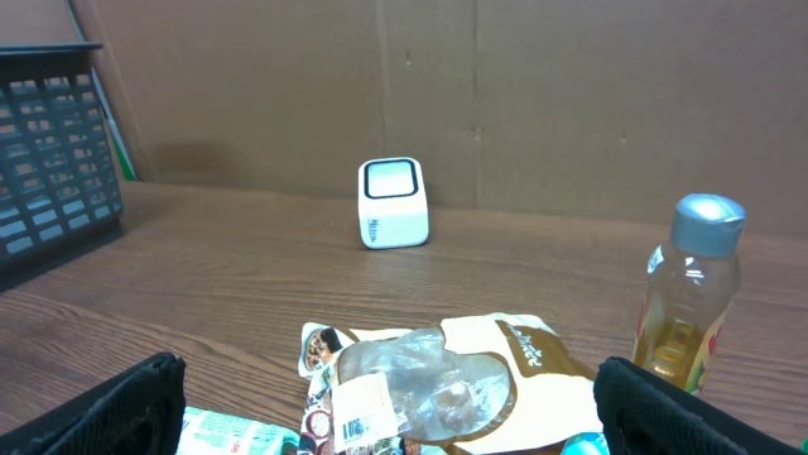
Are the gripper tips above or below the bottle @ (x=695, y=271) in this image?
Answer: The gripper tips appear below the bottle @ (x=695, y=271) in the image.
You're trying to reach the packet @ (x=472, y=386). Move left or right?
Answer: Right, that's it.
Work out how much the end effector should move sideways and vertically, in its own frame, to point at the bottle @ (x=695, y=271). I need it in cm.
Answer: Go 17 centimetres to the right and 5 centimetres down.
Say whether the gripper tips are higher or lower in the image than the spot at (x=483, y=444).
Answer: The gripper tips are higher in the image.
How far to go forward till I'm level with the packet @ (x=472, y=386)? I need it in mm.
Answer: The packet @ (x=472, y=386): 143 millimetres.
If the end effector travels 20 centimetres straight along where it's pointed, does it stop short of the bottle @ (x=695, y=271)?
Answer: no
